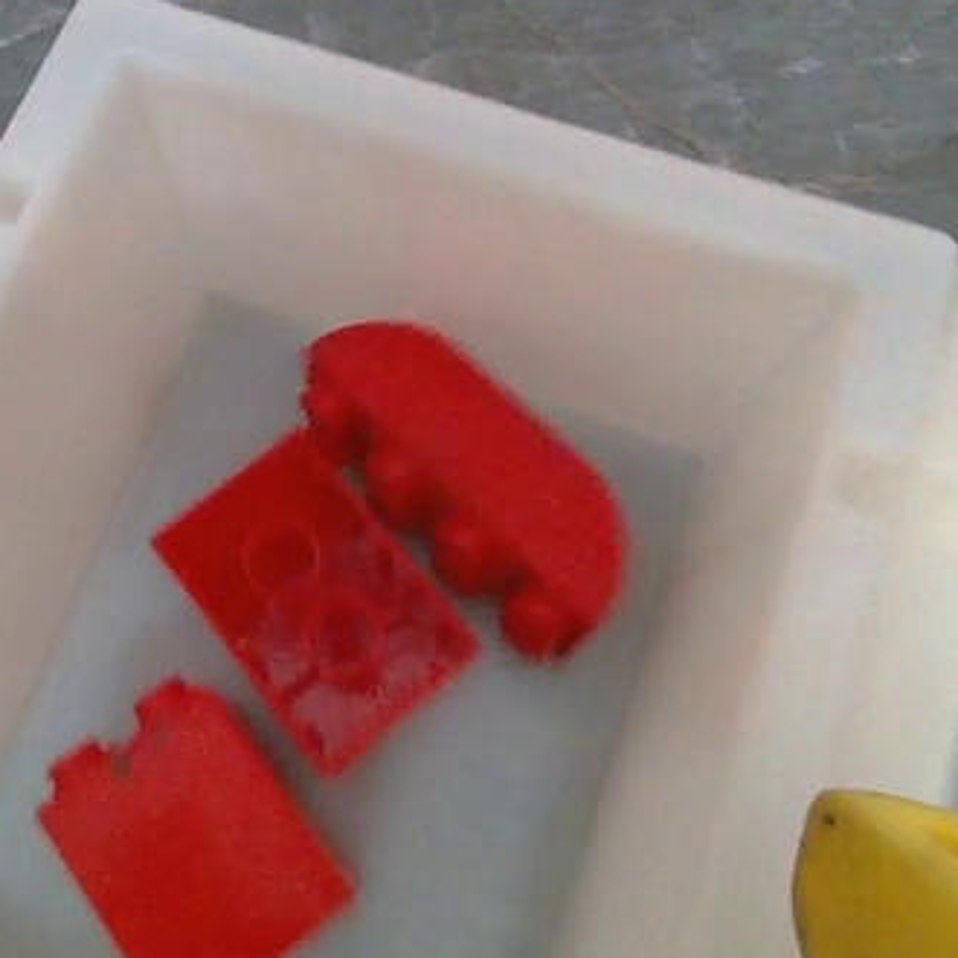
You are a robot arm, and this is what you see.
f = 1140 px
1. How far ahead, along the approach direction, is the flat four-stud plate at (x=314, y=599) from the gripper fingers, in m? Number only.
0.079
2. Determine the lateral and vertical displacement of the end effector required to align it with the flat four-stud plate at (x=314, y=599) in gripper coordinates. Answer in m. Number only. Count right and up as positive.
[-0.003, -0.031]
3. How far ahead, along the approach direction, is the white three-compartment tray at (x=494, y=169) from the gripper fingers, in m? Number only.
0.077
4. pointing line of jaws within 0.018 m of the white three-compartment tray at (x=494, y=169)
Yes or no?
No.
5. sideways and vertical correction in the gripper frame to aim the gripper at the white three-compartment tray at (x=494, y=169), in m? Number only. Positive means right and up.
[0.021, 0.037]
